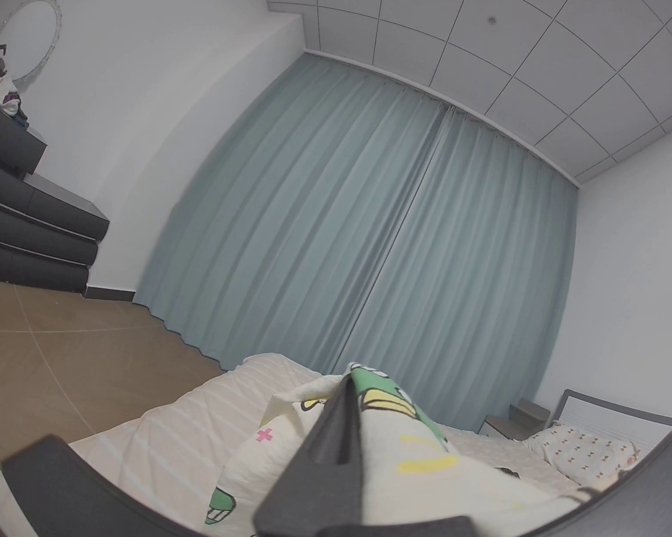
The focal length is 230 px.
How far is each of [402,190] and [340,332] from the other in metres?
1.099

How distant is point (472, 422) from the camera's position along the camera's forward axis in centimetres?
130.8

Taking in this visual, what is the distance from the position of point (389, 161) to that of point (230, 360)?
1.867 metres

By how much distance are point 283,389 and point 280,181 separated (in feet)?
4.501

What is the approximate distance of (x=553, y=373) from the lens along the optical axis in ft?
3.978

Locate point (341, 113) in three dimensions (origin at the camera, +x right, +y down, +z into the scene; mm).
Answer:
(14, -1316, 1679)

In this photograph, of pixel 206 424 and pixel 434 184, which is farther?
pixel 434 184

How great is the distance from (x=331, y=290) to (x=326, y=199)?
644 mm

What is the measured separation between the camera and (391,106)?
1678mm

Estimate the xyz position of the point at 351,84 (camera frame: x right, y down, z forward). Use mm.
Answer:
(106, -1718, 1731)

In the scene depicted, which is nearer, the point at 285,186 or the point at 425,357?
the point at 425,357

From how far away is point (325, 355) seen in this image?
1.422 metres

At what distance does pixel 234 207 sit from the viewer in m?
1.601

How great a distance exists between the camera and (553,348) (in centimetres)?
132.0

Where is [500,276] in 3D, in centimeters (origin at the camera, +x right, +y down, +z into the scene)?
(123.5, 7.5, 144.4)

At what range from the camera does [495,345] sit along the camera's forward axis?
137.8 centimetres

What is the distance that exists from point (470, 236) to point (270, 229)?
1.469m

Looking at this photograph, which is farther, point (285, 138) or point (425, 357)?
point (285, 138)

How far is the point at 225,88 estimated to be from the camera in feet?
4.556

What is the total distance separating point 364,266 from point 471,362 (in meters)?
1.039

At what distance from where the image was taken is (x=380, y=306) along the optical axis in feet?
4.772
